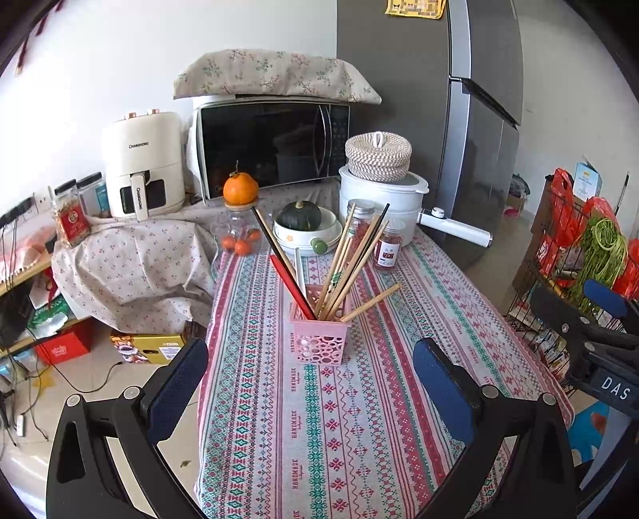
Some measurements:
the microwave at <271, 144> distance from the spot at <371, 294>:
18.3 inches
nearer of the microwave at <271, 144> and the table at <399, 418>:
the table
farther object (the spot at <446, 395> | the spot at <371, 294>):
the spot at <371, 294>
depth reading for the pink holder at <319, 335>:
12.3 inches
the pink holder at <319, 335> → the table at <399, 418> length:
6.5 inches
